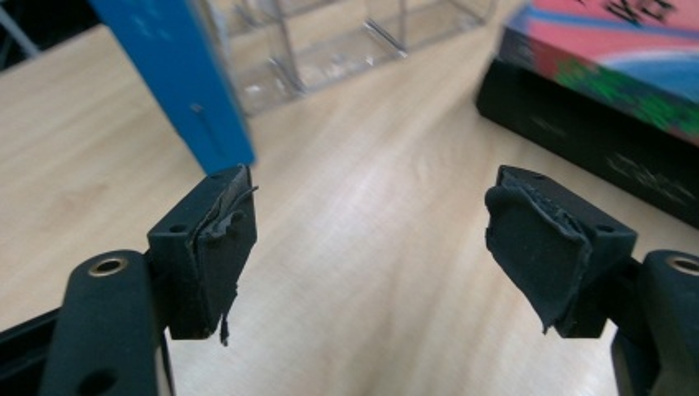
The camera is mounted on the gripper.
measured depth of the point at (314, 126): 22 centimeters
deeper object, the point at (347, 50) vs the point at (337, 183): The point at (347, 50)
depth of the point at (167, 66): 14 centimeters
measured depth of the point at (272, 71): 26 centimeters
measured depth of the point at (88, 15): 161 centimeters
